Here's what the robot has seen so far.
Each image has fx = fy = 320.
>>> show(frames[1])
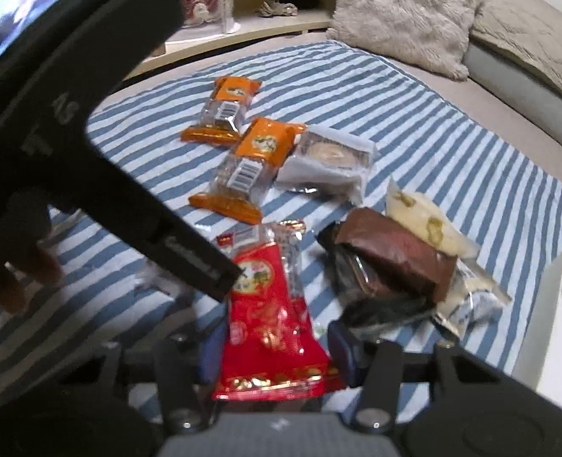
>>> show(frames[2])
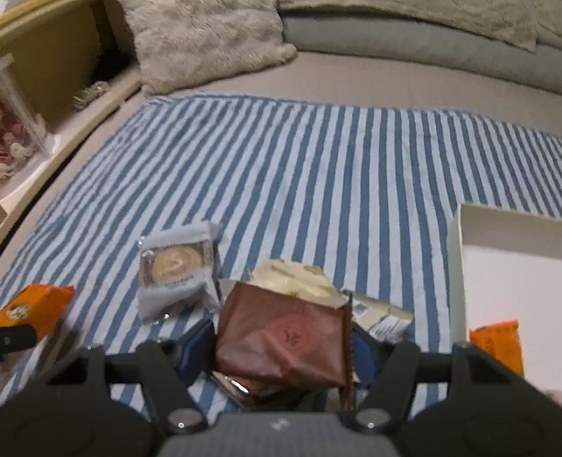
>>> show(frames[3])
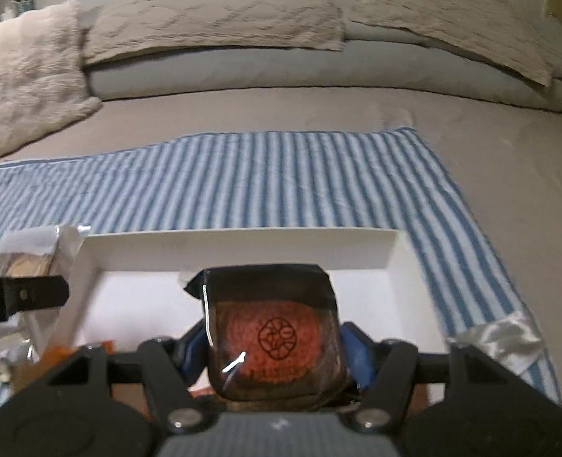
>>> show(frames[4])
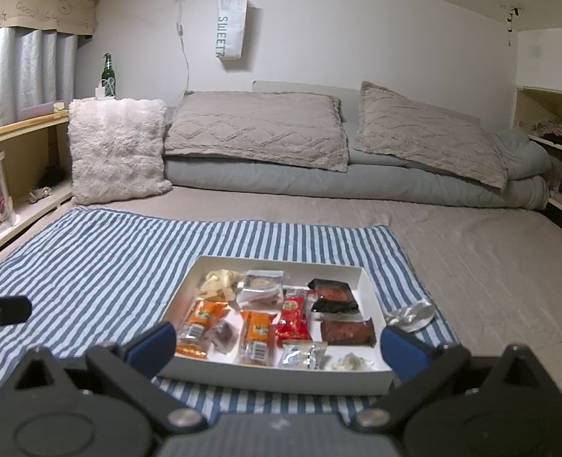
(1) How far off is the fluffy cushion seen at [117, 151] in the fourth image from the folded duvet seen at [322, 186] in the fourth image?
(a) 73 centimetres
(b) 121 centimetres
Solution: (a)
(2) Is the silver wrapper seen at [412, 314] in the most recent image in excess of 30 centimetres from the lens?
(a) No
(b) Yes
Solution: (b)
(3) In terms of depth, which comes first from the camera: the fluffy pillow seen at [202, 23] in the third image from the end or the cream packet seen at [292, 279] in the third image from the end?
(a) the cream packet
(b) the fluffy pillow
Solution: (a)
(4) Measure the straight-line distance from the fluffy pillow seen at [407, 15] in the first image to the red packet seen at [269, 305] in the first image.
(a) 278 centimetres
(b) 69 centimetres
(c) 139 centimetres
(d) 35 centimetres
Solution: (b)
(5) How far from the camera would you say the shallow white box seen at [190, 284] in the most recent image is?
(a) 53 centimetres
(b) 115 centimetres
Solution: (a)
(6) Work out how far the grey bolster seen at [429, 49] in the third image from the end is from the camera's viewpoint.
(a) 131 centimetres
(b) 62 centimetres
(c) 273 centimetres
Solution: (b)
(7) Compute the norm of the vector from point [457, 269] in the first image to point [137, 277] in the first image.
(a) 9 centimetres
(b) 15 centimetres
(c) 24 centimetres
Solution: (c)
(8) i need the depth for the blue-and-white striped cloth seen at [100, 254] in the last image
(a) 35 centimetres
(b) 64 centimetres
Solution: (b)
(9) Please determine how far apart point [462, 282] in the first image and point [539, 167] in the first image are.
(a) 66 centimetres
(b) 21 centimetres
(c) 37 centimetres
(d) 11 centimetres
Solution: (c)
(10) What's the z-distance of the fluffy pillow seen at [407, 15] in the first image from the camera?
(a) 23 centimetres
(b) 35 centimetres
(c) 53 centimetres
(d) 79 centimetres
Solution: (c)
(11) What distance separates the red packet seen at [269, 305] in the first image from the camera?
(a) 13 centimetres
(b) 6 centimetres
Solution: (a)
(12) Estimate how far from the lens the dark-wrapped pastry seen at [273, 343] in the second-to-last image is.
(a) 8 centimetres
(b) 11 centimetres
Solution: (b)
